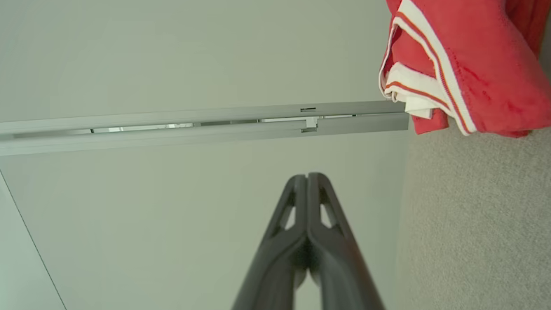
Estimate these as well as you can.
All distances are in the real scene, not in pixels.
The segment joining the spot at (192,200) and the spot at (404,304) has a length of 13.3 inches.
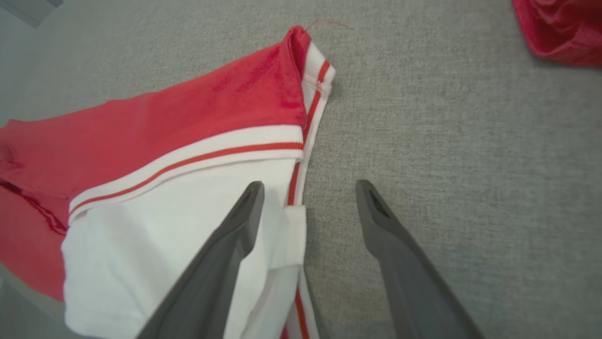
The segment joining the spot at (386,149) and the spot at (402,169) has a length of 0.5 inches.
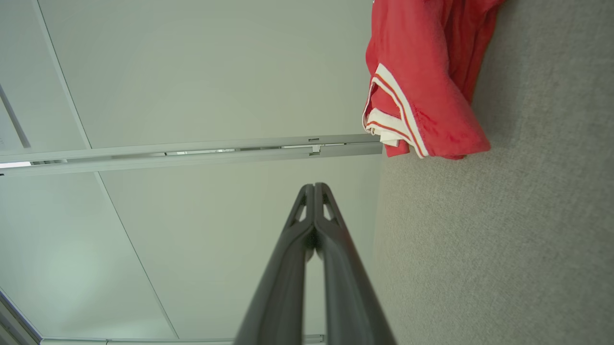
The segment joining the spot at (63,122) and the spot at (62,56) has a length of 5.1 inches.
